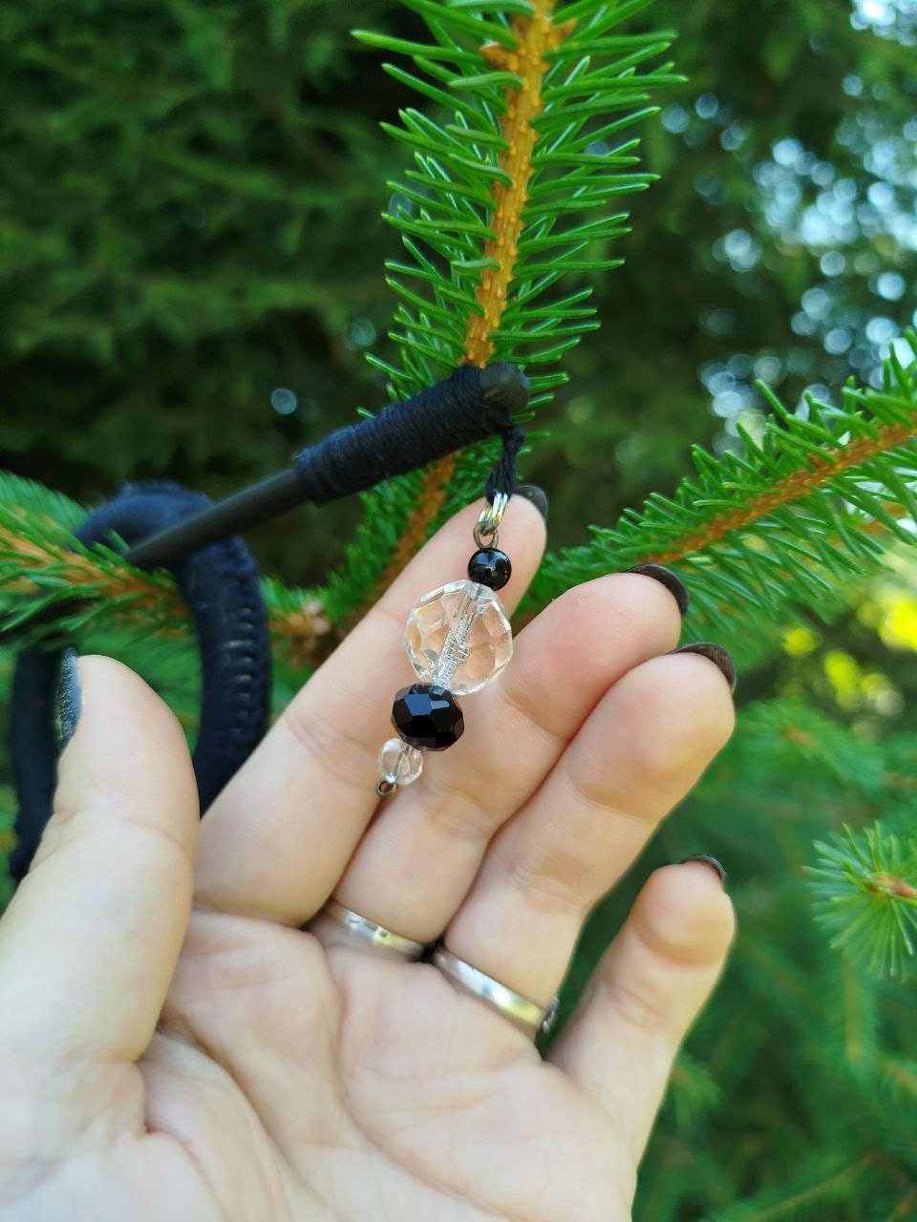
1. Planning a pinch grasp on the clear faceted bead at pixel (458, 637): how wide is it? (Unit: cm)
1.5 cm
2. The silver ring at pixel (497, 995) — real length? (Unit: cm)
2.1 cm
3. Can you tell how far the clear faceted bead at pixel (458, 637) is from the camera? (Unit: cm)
15.4 cm
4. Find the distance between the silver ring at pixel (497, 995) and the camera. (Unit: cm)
17.4 cm
